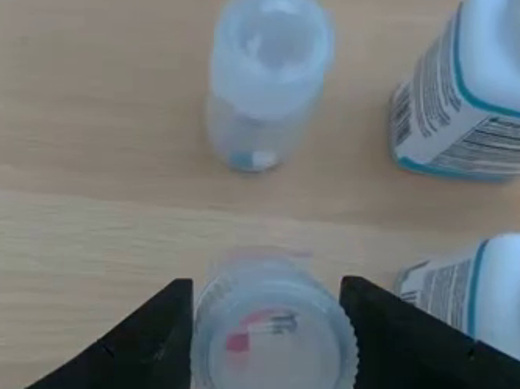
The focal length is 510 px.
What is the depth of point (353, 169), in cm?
18.6
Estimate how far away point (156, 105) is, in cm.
19.0
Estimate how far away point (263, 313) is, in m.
0.095
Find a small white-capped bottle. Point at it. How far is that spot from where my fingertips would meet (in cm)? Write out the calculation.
Where the fingertips would meet: pixel (266, 295), depth ~ 10.9 cm
Small white-capped bottle: pixel (274, 41), depth ~ 13.2 cm
Ahead = object depth - fingertip depth = 13.2 - 10.9 = 2.3 cm
Right of the fingertips ~ 0.4 cm
Down from the fingertips ~ -6.2 cm
Distance = sqrt(ahead**2 + right**2 + down**2) = sqrt(2.3**2 + 0.4**2 + (-6.2)**2) = 6.6 cm
